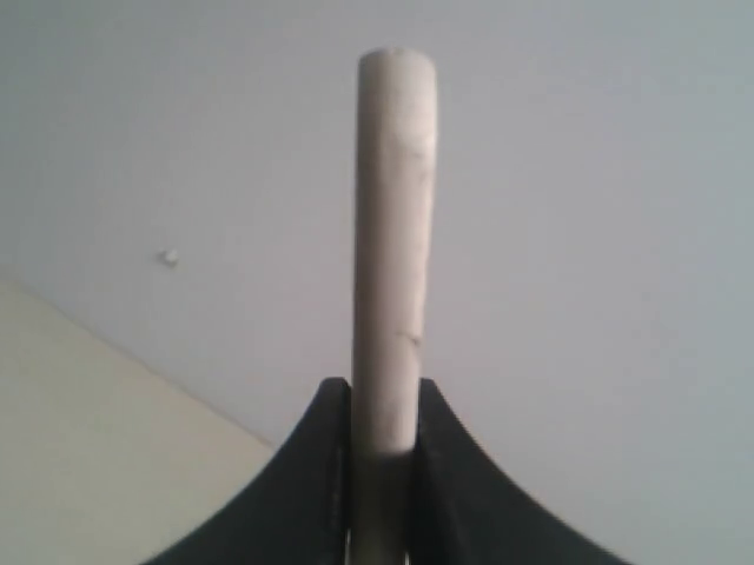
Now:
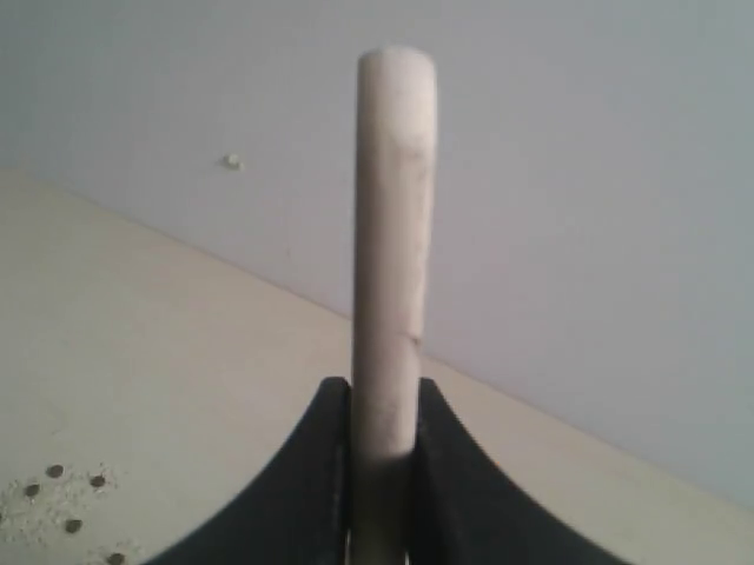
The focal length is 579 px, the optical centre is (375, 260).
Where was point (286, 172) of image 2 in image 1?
[228, 276]
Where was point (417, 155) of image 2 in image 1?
moved
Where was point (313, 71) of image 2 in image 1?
[271, 185]
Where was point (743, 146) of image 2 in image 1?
[669, 330]
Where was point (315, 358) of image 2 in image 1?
[234, 479]
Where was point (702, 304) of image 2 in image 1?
[622, 467]
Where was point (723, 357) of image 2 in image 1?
[637, 519]
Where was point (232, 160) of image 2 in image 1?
[169, 259]
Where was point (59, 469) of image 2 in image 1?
out of view
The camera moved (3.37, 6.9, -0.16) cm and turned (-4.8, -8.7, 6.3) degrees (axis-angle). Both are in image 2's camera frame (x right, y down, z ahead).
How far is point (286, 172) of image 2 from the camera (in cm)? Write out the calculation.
Match in image 1: (228, 276)
Lens distortion: small
With the camera's turn undone = (228, 276) rotated by (4.8, 8.7, -6.3) degrees = (319, 239)
Disparity in y = 239 − 172 = 67 px
Pixels from centre = 239 − 260 = -21 px
Depth = (focal length × move down − pixels from centre × move ahead) / disparity = (579 × 6.9 − (-21) × (-0.16)) / 67 = (3995.1 − 3.36) / 67 = 3991.74 / 67 = 59.6 cm
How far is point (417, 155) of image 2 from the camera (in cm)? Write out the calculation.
Match in image 1: it moved, so can't triangulate
Depth by eye ≈ 7.7 cm
